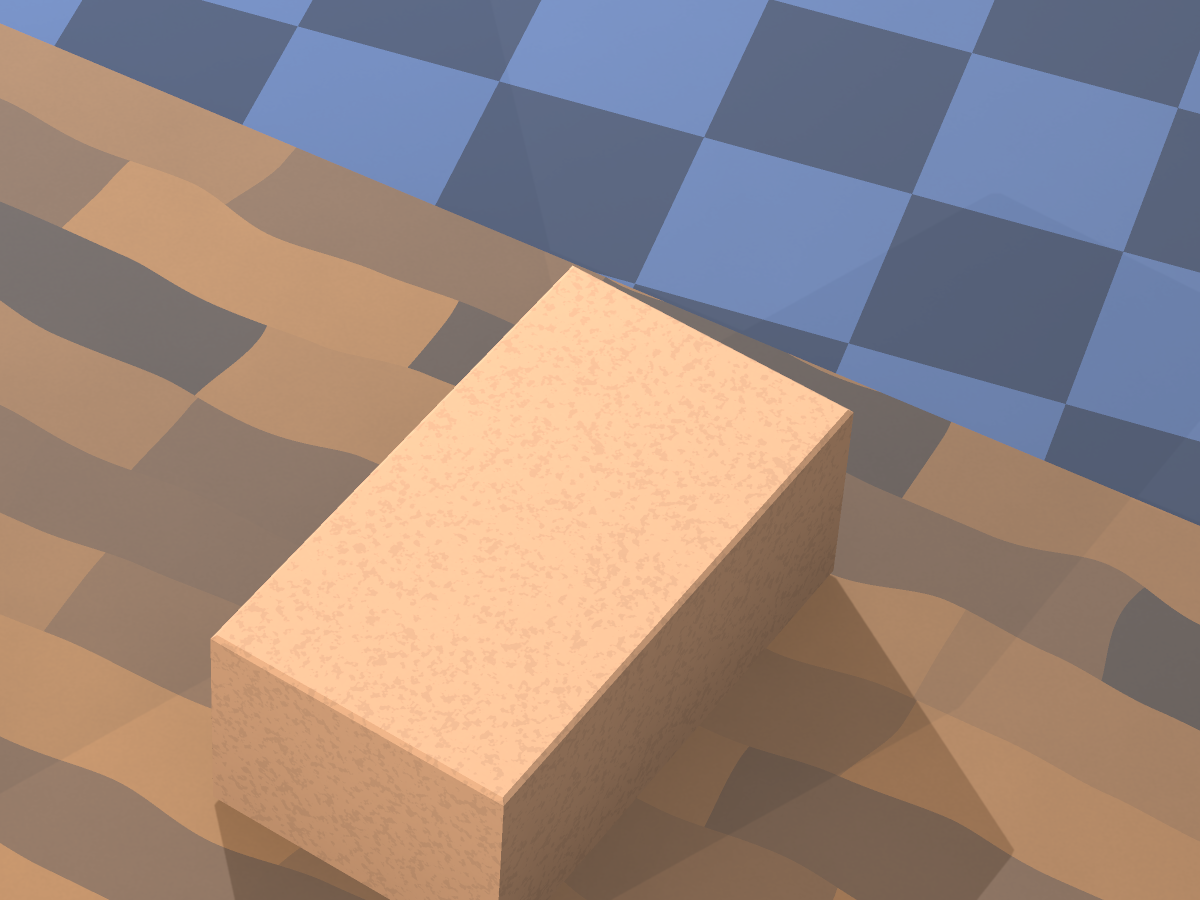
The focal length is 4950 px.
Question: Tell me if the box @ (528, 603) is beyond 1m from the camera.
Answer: no

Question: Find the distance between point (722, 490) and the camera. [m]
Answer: 0.843m

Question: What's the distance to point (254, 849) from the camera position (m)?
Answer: 0.842m

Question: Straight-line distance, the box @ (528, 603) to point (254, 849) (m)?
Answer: 0.066m

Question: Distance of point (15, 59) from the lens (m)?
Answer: 0.967m

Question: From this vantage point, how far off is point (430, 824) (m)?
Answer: 0.813m

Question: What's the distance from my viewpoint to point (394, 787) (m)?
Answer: 0.812m

